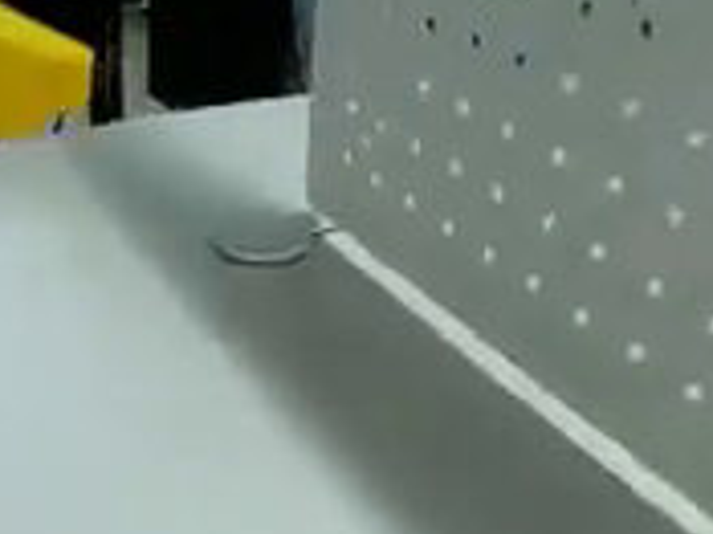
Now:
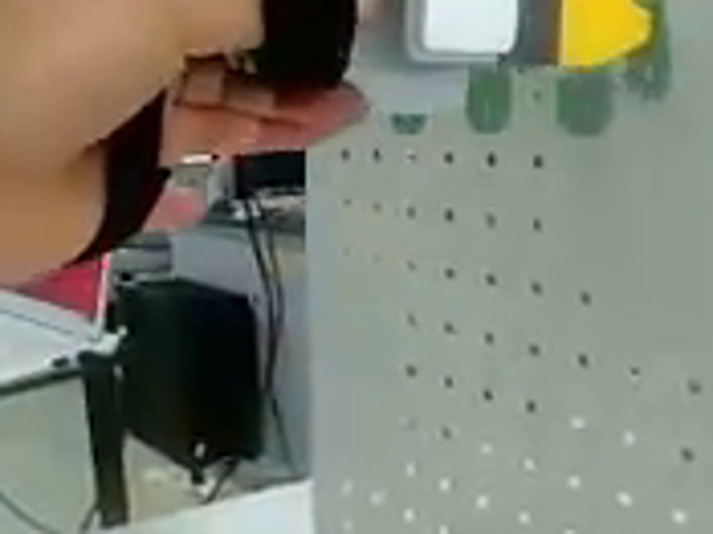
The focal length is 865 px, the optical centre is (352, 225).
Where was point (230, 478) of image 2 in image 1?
hidden
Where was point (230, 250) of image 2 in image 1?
out of view
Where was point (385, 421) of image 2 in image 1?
out of view
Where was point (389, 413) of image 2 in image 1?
out of view
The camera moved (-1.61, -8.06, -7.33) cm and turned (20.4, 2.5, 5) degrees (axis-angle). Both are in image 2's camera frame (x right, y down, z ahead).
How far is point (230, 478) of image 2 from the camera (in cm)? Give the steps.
Same point in image 1: hidden, so can't triangulate
Depth ≈ 252.1 cm
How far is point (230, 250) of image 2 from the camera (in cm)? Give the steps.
Same point in image 1: out of view, so can't triangulate
Depth ≈ 278.0 cm
